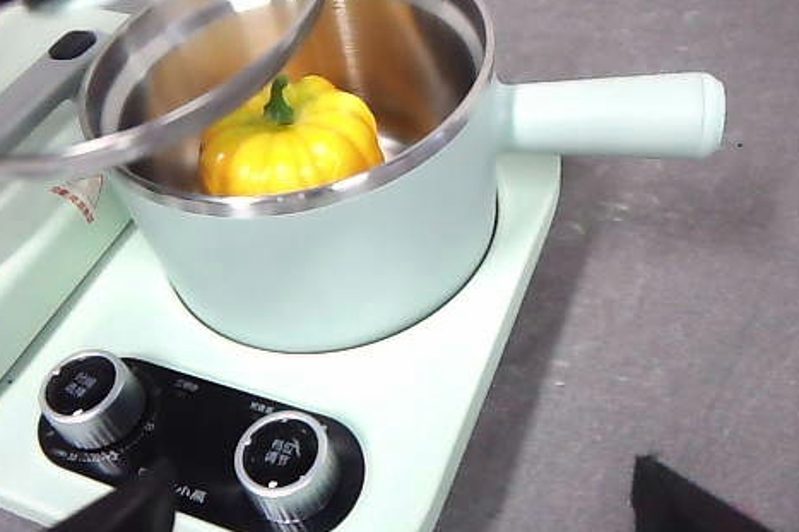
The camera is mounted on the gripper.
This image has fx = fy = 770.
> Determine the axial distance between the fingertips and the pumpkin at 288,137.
Around 20.8 centimetres
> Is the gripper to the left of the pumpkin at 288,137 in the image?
No
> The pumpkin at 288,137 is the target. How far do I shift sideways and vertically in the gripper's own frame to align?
Left by 4.5 centimetres and up by 2.1 centimetres
